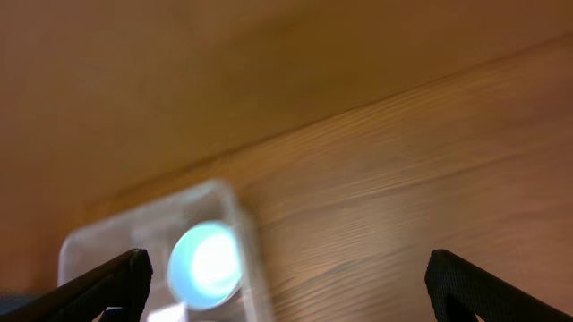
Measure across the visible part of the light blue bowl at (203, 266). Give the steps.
Real size ≈ 11.2 cm
Edge pixels: (168, 271), (240, 260)
Size in pixels = sqrt((240 - 168)^2 + (271 - 260)^2) = 73 px
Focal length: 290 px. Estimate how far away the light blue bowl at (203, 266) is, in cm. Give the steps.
Depth = focal length * real size / size in pixels = 290 * 11.2 / 73 = 44.5 cm
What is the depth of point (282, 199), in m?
0.516
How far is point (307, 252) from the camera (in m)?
0.471
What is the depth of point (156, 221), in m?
0.445
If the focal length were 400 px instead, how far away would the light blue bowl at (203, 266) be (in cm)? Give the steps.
Depth = focal length * real size / size in pixels = 400 * 11.2 / 73 = 61.4 cm
